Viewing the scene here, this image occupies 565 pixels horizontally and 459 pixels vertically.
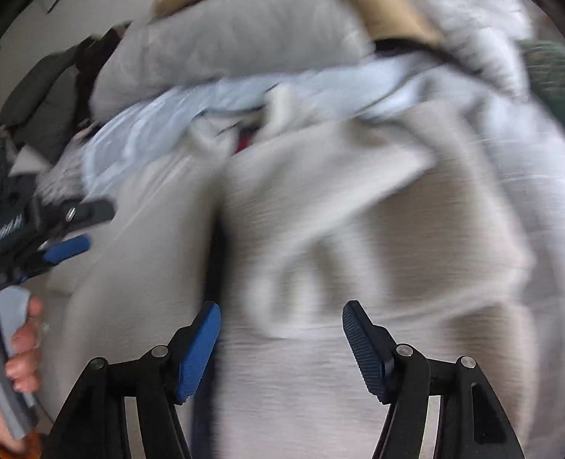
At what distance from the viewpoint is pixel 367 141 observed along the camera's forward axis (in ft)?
0.771

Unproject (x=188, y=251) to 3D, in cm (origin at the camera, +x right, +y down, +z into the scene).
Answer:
(-10.1, 2.3, 23.7)

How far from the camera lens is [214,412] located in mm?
140

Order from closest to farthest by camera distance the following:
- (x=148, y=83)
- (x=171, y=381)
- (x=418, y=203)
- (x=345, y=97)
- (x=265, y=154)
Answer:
(x=171, y=381) < (x=418, y=203) < (x=265, y=154) < (x=345, y=97) < (x=148, y=83)

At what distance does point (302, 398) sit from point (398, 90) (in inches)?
18.08

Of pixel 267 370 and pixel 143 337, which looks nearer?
pixel 267 370

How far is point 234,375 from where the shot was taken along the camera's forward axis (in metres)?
0.158

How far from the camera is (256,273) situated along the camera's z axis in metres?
0.188

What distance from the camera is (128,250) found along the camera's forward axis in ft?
0.860

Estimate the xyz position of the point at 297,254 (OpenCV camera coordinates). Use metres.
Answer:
(0.012, 0.021, 0.189)

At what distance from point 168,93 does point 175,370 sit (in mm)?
606

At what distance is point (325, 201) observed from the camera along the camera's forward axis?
209 millimetres

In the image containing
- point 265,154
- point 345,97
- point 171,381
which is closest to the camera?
point 171,381

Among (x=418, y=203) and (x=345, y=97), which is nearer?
(x=418, y=203)

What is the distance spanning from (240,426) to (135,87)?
2.353 ft

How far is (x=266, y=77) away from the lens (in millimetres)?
385

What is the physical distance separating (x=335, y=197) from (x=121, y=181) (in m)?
0.386

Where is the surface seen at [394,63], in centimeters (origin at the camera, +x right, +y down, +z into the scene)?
(24.3, -36.8, 36.8)

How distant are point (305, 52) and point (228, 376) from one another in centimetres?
47.5

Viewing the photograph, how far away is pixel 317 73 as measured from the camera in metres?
0.355

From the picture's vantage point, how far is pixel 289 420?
0.131 metres

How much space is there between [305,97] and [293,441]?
1.418 ft

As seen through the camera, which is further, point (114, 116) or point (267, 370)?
point (114, 116)
